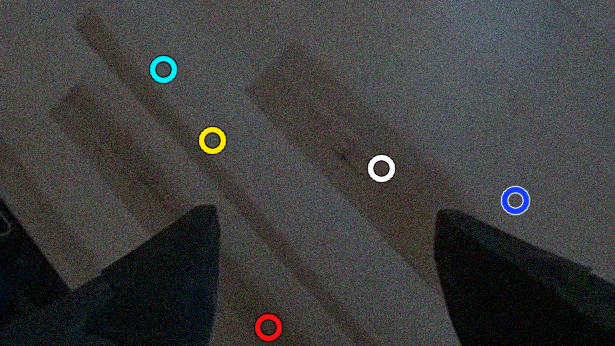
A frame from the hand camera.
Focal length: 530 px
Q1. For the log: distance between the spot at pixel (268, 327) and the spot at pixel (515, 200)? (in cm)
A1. I'd say 12.9 cm.

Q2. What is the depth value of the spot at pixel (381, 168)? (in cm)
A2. It's 25.6 cm away.

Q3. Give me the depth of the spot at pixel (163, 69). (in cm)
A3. Roughly 27.7 cm from the viewpoint.

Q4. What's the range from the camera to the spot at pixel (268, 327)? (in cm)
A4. 26.4 cm.

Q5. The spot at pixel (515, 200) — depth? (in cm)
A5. Somewhere near 24.6 cm.

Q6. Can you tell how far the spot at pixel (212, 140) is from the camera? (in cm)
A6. Roughly 27.1 cm from the viewpoint.

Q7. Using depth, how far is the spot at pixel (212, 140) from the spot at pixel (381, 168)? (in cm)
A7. It's about 8.6 cm.

